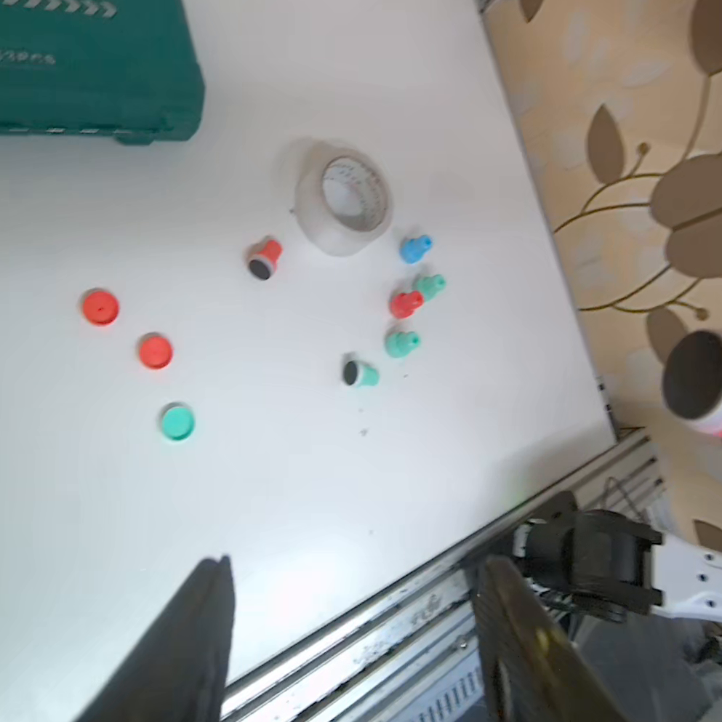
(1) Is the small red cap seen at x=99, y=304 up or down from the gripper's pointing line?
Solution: down
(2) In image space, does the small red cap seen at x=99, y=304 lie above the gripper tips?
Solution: yes
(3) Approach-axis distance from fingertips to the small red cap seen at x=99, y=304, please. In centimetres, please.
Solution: 29.1 cm
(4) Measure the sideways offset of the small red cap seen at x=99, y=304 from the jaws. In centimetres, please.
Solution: left: 20.8 cm
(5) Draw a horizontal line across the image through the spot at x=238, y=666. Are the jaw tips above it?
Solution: yes
